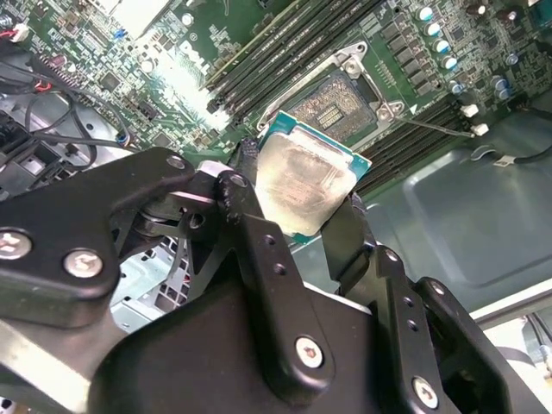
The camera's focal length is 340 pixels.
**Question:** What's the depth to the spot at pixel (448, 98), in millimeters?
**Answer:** I'd estimate 263 millimeters.

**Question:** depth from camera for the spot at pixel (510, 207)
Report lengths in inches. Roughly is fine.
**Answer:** It's 9 inches away.

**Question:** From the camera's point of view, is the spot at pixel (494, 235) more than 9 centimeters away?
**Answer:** Yes

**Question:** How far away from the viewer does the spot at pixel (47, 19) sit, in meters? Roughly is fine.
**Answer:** Around 0.24 meters.

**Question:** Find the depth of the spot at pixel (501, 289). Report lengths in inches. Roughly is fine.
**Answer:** Maybe 7 inches.

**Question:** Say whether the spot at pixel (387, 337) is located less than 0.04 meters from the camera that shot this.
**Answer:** No

